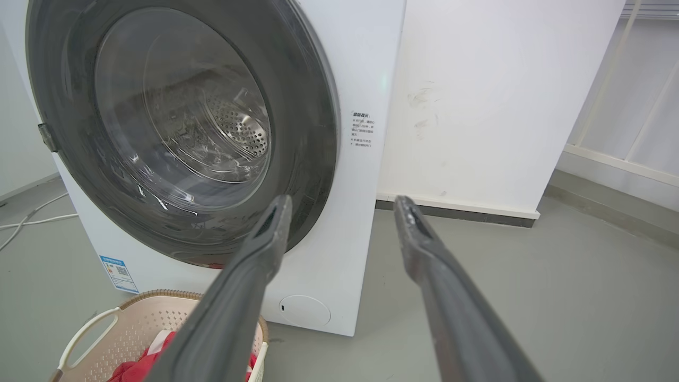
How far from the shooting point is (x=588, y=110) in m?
1.008

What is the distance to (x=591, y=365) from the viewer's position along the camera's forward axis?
554 millimetres

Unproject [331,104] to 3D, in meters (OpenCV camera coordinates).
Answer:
(-0.006, -0.101, 0.304)

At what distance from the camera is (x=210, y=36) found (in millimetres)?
340

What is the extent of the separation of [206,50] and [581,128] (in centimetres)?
139.0

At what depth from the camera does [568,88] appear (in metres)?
0.765

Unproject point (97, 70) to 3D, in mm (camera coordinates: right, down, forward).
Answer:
(-364, -182, 380)

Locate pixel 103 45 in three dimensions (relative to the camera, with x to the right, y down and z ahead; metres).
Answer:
(-0.337, -0.210, 0.359)

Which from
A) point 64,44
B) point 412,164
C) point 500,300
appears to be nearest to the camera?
point 64,44

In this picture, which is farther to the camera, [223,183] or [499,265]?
[499,265]

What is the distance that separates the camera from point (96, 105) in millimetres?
404

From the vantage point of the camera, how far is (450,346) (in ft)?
0.206

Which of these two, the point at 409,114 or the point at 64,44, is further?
the point at 409,114

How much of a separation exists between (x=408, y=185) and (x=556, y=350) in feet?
2.115

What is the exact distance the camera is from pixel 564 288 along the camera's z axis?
0.756 metres

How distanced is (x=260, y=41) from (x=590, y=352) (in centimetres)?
94.1

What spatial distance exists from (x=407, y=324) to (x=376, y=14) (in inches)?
26.07

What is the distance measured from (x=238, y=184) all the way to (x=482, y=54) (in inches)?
31.68

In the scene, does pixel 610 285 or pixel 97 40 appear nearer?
pixel 97 40

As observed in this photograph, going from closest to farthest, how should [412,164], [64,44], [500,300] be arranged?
[64,44] < [500,300] < [412,164]

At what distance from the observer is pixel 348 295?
52.8 centimetres

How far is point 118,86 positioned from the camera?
1.326 feet

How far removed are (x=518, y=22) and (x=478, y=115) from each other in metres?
0.277
